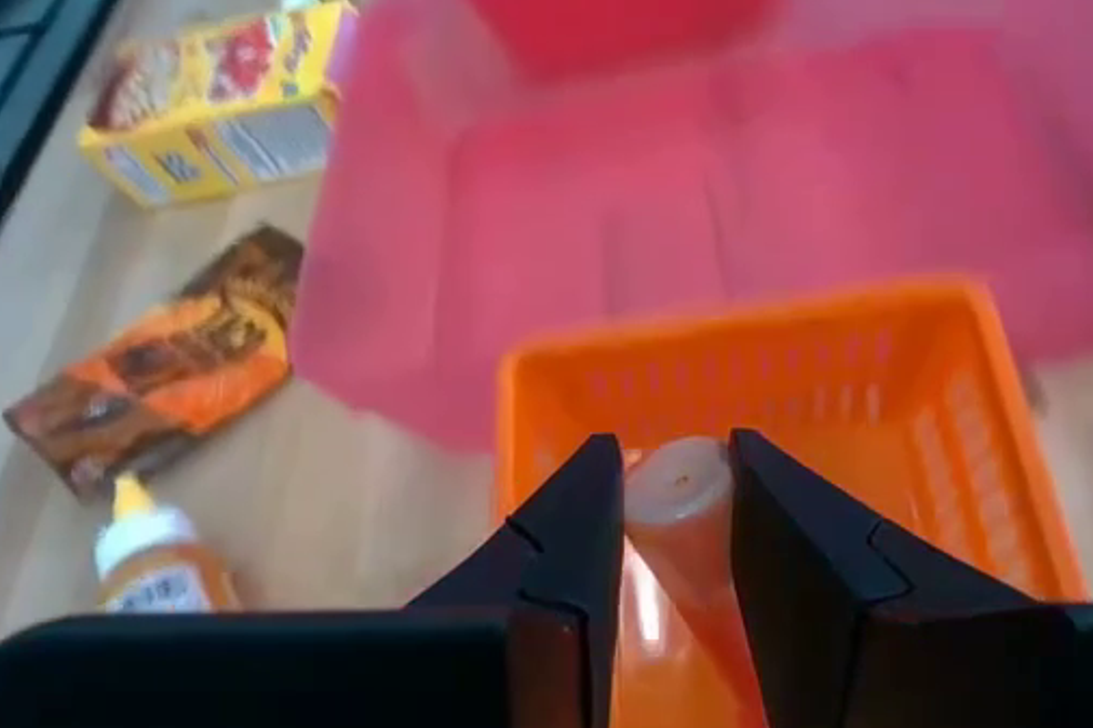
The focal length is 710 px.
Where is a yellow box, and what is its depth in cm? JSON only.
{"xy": [208, 124], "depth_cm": 30.4}
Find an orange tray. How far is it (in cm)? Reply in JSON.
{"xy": [867, 374], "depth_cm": 18.0}
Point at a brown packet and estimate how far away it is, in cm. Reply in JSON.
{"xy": [132, 405], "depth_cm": 25.3}
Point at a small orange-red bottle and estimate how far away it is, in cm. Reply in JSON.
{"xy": [160, 571], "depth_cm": 20.5}
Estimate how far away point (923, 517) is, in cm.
19.0
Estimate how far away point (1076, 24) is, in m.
0.230
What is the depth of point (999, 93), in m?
0.266
